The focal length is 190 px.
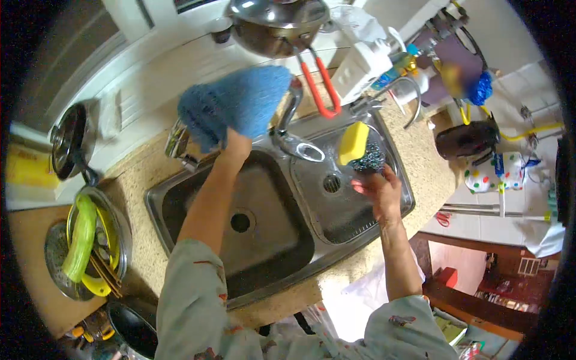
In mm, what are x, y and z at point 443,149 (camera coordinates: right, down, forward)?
(628, -126, 550)

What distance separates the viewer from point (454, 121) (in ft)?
1.778

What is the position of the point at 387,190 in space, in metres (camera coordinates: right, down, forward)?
(0.197, 0.020, 0.331)

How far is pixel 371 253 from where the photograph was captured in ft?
1.569

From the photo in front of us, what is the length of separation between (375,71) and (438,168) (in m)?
0.490

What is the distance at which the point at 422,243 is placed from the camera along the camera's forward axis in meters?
1.332

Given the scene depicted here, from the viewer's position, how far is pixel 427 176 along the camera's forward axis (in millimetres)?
530

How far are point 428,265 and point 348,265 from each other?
1622mm

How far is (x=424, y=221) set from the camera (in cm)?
51.9

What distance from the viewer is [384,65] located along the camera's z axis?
0.304 metres

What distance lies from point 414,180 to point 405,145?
4.87 inches

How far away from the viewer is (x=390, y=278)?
311 mm

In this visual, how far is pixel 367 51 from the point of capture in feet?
0.926

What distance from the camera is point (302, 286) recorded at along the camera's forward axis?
46.7cm

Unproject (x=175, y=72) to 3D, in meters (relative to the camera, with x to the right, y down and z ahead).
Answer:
(-0.257, -0.246, 0.309)
